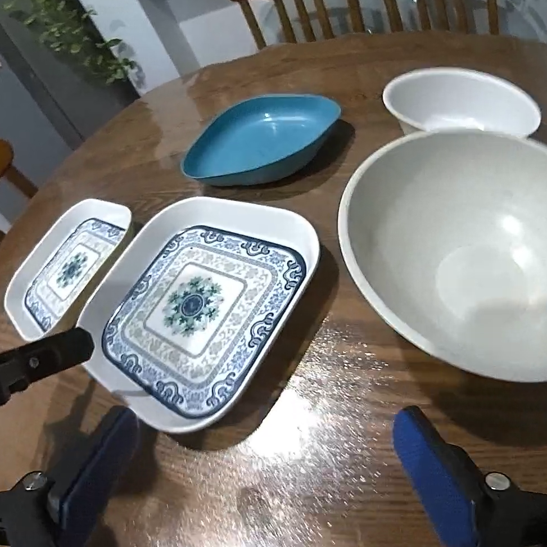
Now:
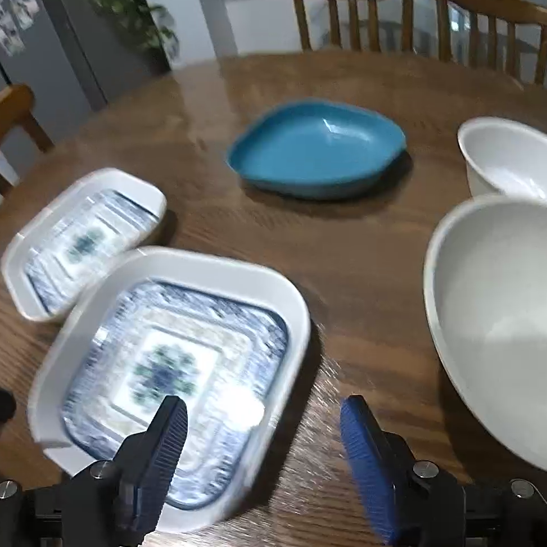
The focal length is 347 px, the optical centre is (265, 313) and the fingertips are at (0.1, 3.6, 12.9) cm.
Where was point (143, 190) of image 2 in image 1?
[116, 212]
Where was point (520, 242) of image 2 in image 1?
[456, 174]
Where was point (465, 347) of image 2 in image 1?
[412, 285]
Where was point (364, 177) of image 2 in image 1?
[303, 153]
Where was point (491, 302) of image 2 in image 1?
[435, 239]
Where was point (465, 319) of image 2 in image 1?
[407, 260]
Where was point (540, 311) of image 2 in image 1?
[491, 236]
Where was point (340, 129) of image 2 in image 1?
[281, 116]
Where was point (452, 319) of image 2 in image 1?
[390, 260]
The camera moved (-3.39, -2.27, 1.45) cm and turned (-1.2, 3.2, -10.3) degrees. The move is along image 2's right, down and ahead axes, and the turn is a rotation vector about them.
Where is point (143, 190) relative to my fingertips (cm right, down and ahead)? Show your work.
Match in image 1: (116, 212)
Lens distortion: too large to triangulate
Estimated depth ~ 27.7 cm
Right of the camera ~ -10.6 cm
Down from the camera ~ -10.7 cm
From the fingertips = (right, down, depth) - fingertips = (-10.6, -10.7, 27.7) - (0.1, 3.6, 12.9) = (-10.7, -14.3, 14.8) cm
If I closed now, would that point be between the fingertips? no
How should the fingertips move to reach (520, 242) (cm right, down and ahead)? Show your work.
Match in image 1: (456, 174)
Lens distortion: too large to triangulate
Estimated depth ~ 14.9 cm
Right of the camera ~ 14.0 cm
Down from the camera ~ -3.9 cm
From the fingertips = (right, down, depth) - fingertips = (14.0, -3.9, 14.9) - (0.1, 3.6, 12.9) = (13.9, -7.5, 2.0) cm
If I closed now, would that point be between the fingertips? no
